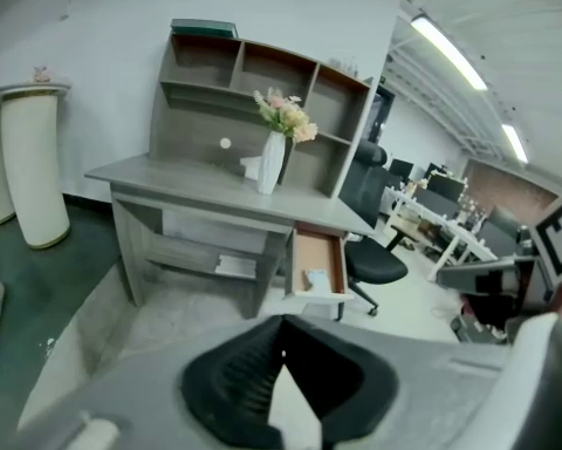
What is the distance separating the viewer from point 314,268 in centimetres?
61.0

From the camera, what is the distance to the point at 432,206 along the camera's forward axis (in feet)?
6.817

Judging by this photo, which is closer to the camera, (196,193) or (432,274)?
(196,193)

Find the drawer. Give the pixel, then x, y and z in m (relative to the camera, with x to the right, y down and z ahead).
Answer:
(337, 265), at (0.206, 0.146, 0.616)

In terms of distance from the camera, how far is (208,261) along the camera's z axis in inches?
33.70

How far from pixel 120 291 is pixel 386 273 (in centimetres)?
143.2

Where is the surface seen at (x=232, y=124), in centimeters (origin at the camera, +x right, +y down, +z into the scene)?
(-23.1, -48.6, 77.2)

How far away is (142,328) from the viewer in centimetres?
65.0

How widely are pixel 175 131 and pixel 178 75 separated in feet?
0.896

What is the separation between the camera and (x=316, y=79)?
0.695m

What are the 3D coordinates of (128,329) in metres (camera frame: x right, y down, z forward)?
(-0.738, 0.508, 0.610)

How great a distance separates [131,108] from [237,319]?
1265 mm

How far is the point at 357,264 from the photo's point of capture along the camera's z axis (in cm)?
90.8

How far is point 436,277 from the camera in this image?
1879 mm

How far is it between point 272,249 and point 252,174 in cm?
34.3

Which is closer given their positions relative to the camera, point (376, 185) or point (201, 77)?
point (201, 77)

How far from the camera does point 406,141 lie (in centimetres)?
326.4

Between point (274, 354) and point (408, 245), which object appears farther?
point (408, 245)
